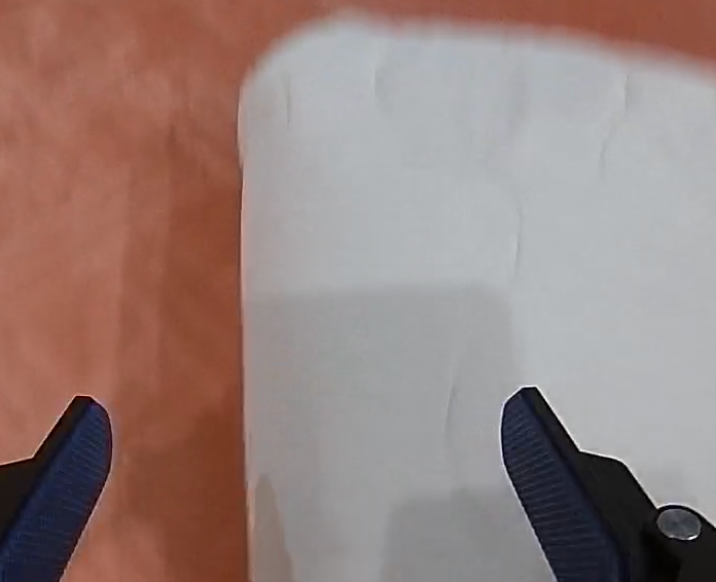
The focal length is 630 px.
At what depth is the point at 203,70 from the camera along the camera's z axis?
382 millimetres

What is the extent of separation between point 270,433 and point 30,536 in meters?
0.137

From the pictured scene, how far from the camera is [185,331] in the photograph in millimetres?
287

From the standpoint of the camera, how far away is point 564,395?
0.207 m

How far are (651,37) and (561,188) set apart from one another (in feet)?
1.415

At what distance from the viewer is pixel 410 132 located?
0.243m

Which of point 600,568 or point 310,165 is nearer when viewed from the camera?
point 600,568

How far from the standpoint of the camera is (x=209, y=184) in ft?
1.099

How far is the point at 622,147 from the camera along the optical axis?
9.44 inches

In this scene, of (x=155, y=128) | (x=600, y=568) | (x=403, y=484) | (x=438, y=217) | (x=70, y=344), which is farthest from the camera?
(x=155, y=128)

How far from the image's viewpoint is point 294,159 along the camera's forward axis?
24.6 centimetres

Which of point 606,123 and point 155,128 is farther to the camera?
point 155,128

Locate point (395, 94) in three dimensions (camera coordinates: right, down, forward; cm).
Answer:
(1.6, -8.1, 25.5)

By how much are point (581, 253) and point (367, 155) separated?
0.090 m

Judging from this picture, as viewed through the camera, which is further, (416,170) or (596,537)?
(416,170)

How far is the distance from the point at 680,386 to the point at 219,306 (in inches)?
8.14

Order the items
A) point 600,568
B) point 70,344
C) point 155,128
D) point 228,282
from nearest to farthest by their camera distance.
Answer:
point 600,568, point 70,344, point 228,282, point 155,128

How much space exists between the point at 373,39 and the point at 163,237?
0.144 meters

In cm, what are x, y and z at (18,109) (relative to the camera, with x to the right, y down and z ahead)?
(-20.5, -10.7, 33.2)

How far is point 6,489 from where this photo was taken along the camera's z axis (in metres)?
0.072

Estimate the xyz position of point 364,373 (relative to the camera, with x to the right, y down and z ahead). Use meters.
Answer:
(0.002, 0.027, 0.208)

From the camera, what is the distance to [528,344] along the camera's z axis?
213 millimetres

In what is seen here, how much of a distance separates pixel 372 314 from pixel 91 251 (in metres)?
0.162
